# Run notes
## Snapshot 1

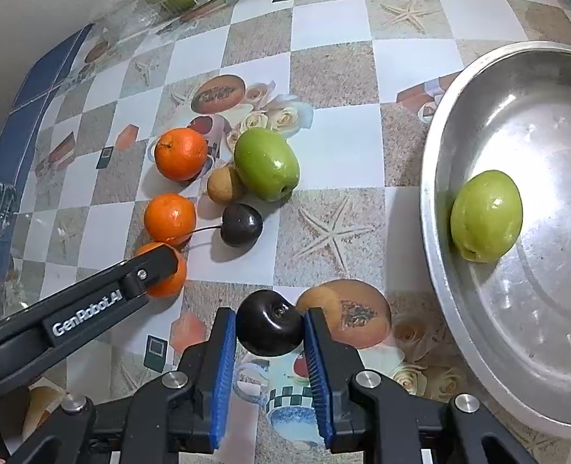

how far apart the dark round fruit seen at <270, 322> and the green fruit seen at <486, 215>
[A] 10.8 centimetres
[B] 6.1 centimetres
A
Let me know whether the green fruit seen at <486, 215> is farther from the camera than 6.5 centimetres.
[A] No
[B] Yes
B
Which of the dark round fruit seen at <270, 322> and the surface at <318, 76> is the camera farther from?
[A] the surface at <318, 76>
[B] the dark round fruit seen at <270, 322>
A
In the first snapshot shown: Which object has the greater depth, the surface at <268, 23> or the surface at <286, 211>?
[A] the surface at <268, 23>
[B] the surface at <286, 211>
A
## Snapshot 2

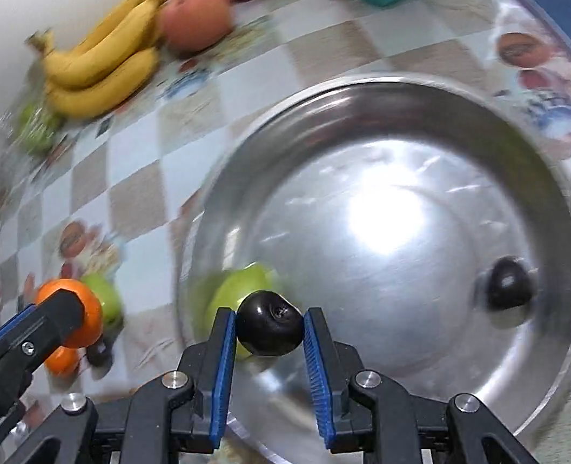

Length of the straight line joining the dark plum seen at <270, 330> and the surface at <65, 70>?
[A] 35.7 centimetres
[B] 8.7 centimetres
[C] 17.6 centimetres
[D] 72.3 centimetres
A
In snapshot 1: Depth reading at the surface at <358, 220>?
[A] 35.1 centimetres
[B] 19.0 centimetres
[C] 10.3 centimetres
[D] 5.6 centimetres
B
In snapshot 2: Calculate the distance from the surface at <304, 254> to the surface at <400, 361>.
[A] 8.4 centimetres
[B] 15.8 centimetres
A
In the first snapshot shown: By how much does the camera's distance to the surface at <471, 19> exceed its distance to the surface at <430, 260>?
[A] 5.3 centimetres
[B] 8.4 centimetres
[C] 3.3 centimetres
A
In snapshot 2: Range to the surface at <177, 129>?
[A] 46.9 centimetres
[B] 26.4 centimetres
B
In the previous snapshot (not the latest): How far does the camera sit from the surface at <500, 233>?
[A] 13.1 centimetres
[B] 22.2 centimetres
A
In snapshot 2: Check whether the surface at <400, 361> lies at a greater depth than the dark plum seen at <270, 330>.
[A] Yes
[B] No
A
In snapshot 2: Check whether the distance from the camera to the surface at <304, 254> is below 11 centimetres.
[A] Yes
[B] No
B
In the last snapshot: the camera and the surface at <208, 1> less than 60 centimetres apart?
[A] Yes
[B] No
A
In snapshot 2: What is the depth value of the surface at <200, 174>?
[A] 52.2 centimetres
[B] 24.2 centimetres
B
